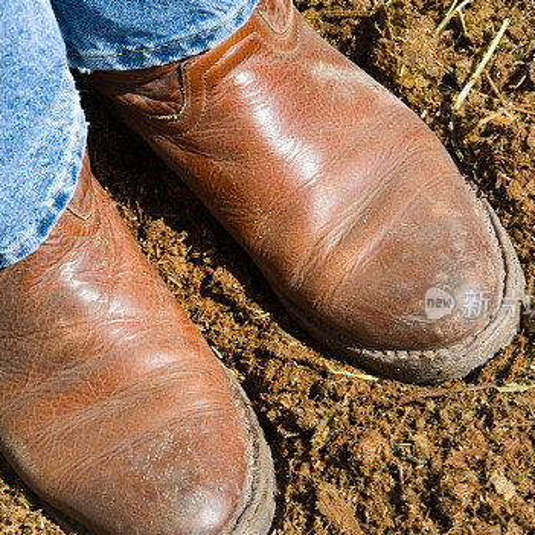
If I'm looking through this camera, how far away is the pair of boots at (311, 241)?
63.5 cm
Depth reading at the brown leather boot at (110, 397)?
62.1 cm
Check whether the distance from the camera to the point at (304, 281) exceeds 140 cm. True or false?
False
what's the real distance the pair of boots at (311, 241) to the brown leather boot at (110, 397)
12.5 cm
